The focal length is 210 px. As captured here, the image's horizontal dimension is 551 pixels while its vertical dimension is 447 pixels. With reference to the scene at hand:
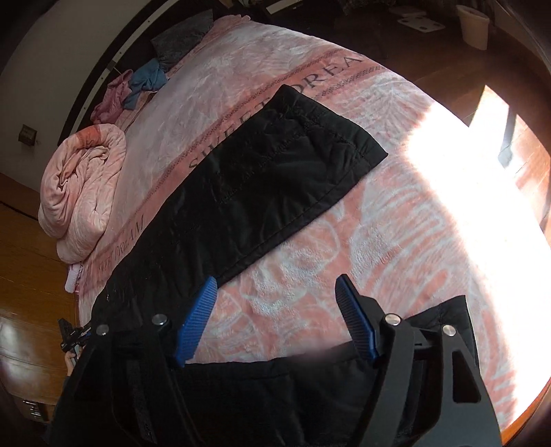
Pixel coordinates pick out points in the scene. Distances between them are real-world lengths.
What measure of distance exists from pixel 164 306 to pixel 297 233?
22.8 cm

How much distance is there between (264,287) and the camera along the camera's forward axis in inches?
8.36

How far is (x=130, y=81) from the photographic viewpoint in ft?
2.906

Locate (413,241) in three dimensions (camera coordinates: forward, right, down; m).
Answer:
(0.156, 0.119, 0.014)

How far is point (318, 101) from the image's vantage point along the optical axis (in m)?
0.264

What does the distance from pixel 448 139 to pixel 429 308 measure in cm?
18.0

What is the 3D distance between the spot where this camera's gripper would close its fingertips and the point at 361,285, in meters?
0.083

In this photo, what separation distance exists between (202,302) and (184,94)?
73.6 cm

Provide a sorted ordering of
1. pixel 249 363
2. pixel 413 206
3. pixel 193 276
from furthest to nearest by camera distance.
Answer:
pixel 193 276 → pixel 249 363 → pixel 413 206

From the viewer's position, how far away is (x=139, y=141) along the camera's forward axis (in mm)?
685

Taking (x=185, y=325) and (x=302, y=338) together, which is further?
(x=302, y=338)

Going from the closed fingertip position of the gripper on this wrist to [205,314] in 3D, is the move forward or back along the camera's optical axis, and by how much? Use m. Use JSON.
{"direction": "back", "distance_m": 0.031}

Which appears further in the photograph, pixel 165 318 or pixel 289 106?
pixel 289 106

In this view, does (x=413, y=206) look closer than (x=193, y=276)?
Yes

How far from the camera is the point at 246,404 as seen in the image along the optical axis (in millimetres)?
159

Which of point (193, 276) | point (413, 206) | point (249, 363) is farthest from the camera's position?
point (193, 276)

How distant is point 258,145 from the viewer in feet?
0.871

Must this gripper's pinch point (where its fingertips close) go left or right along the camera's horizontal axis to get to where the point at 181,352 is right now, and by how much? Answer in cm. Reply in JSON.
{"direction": "left", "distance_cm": 3.7}

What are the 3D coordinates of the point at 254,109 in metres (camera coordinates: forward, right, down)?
(0.323, -0.038, -0.198)

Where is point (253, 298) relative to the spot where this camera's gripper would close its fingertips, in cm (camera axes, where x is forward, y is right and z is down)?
(8.6, -2.6, 4.1)

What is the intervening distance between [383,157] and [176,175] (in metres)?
0.364

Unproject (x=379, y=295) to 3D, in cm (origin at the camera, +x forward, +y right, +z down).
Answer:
(15.7, 8.7, 5.9)

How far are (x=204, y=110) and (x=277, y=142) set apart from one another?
0.289 meters

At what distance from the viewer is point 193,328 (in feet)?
0.264

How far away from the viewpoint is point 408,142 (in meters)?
0.185

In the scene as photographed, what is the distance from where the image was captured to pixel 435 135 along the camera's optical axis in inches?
6.75

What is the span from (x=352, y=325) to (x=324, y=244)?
0.114 meters
